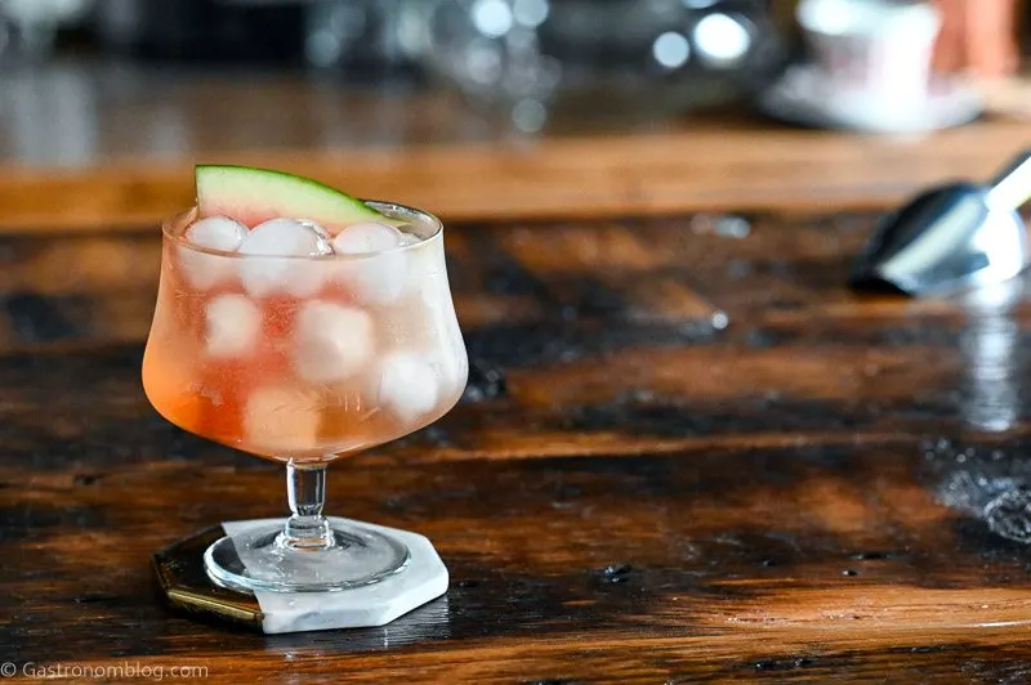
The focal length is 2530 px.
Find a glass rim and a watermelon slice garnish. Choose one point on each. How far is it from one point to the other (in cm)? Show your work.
Glass rim: at (308, 258), depth ≈ 80.7 cm
Watermelon slice garnish: at (276, 198), depth ≈ 84.8 cm
Offset in the image plane ≈ 2.6 cm
Depth offset = 84.8 − 80.7 = 4.1 cm
Total distance = √(offset in the image plane² + depth offset²) = √(2.6² + 4.1²) = 4.9 cm
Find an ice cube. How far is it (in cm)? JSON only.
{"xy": [277, 260], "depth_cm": 80.8}
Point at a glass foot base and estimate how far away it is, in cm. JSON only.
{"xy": [304, 564], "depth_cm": 85.3}
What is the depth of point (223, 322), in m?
0.819
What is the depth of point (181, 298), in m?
0.830
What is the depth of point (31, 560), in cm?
87.5
